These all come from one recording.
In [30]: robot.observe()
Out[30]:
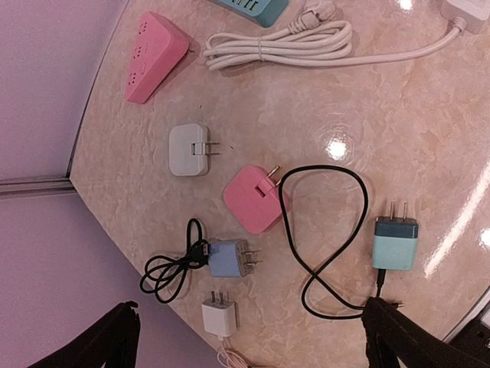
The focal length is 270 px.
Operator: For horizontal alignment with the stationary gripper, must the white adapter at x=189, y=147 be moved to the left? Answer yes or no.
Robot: no
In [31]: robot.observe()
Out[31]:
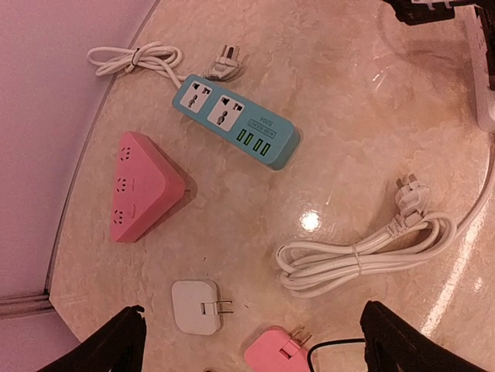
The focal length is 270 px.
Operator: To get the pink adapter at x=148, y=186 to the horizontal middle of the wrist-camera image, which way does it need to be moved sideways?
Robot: right
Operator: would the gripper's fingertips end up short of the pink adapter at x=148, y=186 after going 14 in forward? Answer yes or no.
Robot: no
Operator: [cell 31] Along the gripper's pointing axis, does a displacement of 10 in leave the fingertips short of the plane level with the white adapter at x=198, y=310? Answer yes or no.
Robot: no
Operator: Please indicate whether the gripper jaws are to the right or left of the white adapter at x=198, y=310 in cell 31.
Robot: right
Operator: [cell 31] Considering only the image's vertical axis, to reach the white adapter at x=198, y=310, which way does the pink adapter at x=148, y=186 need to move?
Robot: down
